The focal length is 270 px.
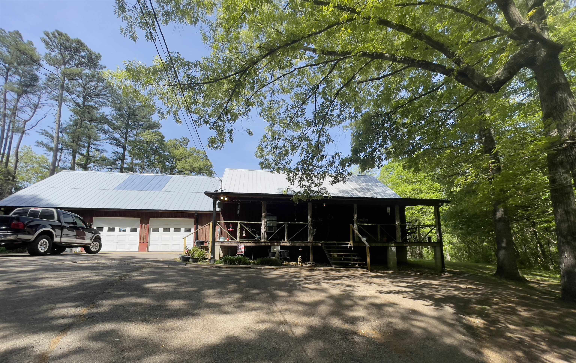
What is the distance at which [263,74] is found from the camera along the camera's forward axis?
25.7 feet

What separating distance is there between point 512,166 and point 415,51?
370 centimetres

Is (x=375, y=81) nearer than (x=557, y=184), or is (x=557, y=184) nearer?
(x=557, y=184)

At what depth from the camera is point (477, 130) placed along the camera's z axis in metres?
8.61

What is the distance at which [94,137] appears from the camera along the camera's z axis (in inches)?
1131

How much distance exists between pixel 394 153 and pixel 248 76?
5.77m

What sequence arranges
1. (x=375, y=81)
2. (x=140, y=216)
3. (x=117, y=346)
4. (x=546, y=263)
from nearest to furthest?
(x=117, y=346)
(x=375, y=81)
(x=546, y=263)
(x=140, y=216)

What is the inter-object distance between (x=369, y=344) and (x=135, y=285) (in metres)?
4.47

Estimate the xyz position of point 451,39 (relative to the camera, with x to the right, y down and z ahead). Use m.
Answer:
(3.86, -3.37, 6.32)

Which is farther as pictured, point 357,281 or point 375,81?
point 375,81

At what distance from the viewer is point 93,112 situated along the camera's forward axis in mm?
29031

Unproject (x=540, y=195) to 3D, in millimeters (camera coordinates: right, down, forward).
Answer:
(7932, 444, 8375)

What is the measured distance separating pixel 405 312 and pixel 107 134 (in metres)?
34.1

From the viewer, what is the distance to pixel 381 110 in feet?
32.5

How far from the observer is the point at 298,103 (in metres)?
9.59

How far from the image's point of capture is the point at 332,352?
10.9 ft

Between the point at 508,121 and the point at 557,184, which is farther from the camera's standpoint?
the point at 508,121

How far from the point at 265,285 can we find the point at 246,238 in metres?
8.23

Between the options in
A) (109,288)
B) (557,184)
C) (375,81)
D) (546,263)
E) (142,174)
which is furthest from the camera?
(142,174)

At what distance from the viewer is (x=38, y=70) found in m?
26.6

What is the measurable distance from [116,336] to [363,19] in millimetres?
6938

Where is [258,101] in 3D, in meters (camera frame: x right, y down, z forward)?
(-1.03, -2.78, 9.27)

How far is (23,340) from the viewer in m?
2.85
